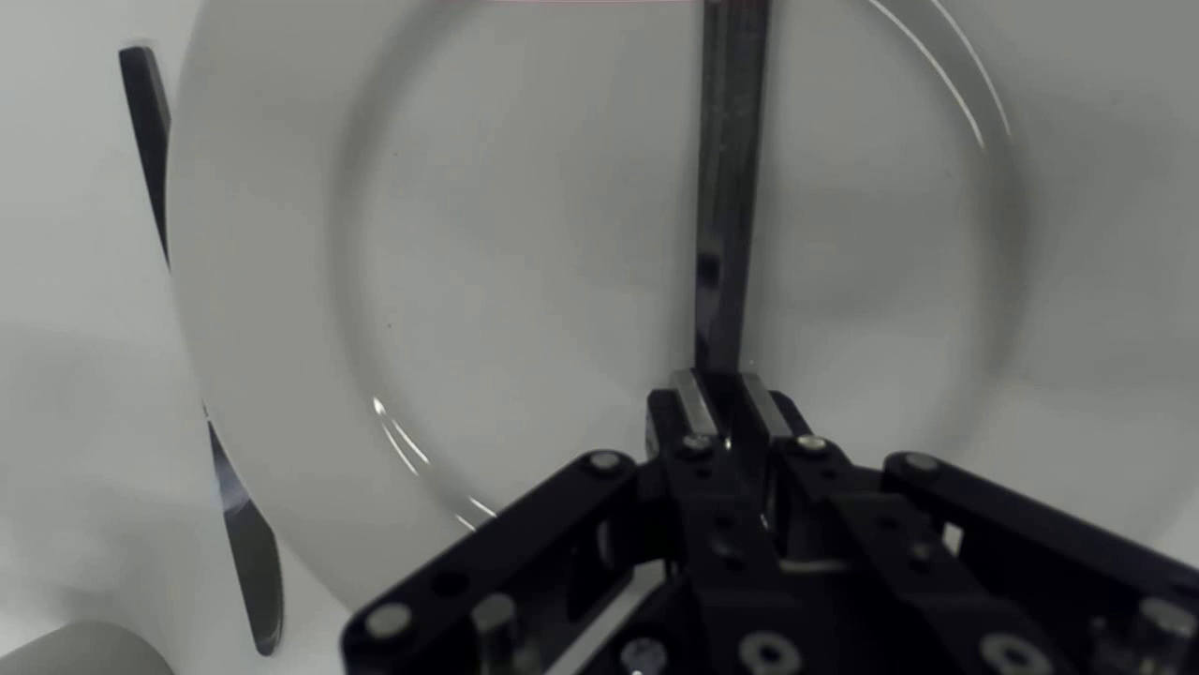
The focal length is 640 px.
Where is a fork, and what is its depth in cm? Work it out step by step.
Location: (725, 187)
Endpoints: (698, 185), (756, 187)
Span in the image = √((756 − 698)² + (187 − 185)²) = 58 px
True span ≈ 1.4 cm
Depth = focal length × true span ÷ span in the image = 640 × 1.4 ÷ 58 = 15.4 cm
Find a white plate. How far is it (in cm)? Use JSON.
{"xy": [563, 234], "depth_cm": 17.5}
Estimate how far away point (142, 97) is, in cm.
19.5
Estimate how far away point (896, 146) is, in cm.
15.4
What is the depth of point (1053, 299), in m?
0.147
